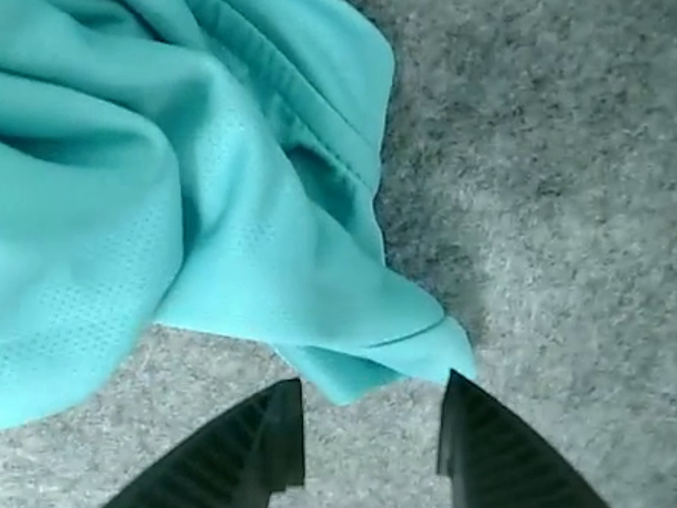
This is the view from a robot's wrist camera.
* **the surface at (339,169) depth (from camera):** 152mm
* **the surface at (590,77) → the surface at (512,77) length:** 18mm
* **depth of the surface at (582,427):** 202mm
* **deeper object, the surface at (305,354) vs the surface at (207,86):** The surface at (305,354)
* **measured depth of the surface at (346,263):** 146mm
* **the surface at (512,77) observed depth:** 156mm
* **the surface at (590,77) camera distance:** 157mm
